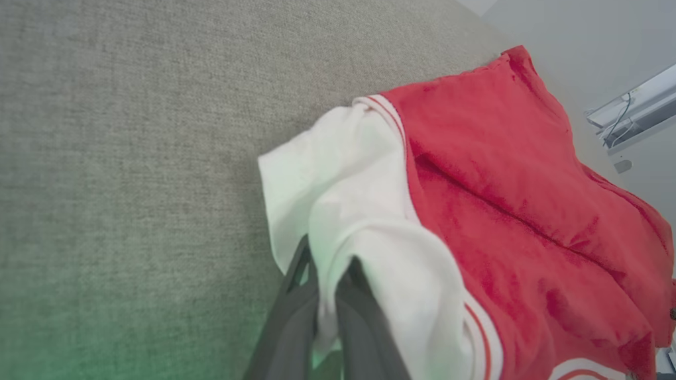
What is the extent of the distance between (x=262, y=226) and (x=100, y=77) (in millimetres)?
69

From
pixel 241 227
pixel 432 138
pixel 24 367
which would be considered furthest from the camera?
pixel 432 138

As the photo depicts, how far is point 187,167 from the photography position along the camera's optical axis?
10.1cm

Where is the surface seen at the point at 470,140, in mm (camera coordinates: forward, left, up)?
(186, -75, 28)

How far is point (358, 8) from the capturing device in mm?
202

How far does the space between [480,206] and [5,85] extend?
0.204 meters

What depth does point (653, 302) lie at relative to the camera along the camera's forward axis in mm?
245

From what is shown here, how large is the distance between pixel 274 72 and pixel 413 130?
0.241ft

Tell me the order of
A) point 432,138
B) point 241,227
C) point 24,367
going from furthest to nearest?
point 432,138, point 241,227, point 24,367

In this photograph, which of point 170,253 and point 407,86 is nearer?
point 170,253

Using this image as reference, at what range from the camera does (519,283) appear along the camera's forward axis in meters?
0.158

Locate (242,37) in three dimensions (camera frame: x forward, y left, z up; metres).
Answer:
(0.136, 0.041, 0.065)

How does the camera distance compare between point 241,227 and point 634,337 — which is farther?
point 634,337

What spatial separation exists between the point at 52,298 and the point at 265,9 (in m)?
0.141

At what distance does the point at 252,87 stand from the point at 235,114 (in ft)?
0.053

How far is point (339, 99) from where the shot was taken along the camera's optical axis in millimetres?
151

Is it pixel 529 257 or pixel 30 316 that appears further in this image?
pixel 529 257

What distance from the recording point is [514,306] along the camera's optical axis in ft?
0.486

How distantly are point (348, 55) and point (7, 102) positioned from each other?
0.138 m

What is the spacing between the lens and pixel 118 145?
0.092m

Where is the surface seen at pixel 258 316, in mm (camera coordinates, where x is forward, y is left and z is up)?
(100, 25, -39)

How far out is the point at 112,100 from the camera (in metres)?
0.096

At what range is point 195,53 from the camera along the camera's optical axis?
12.0 cm
